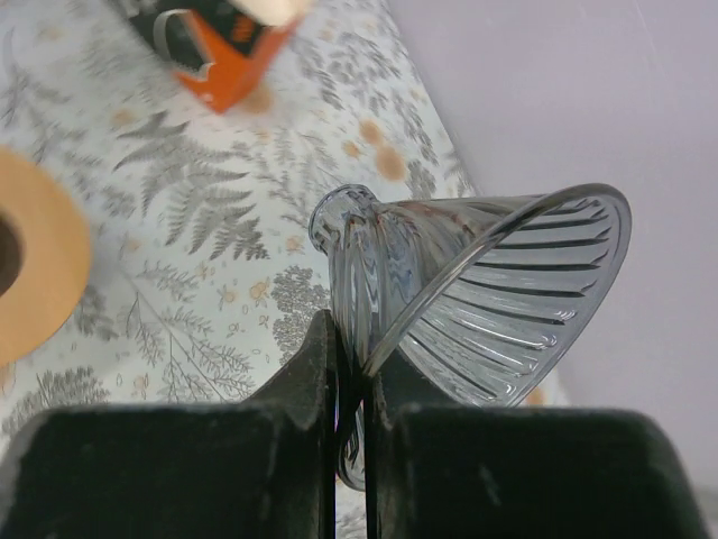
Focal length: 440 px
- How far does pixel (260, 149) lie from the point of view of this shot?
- The depth is 0.424 meters.
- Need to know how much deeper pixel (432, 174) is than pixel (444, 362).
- 0.382 meters farther.
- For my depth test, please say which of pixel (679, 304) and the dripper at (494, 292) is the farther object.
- It would be pixel (679, 304).
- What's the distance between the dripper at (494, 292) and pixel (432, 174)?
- The distance is about 0.409 meters.
